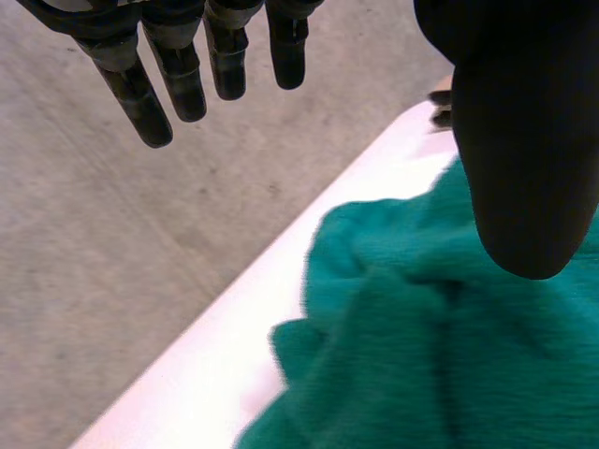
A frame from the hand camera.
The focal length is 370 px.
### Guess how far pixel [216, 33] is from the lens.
14.6 cm

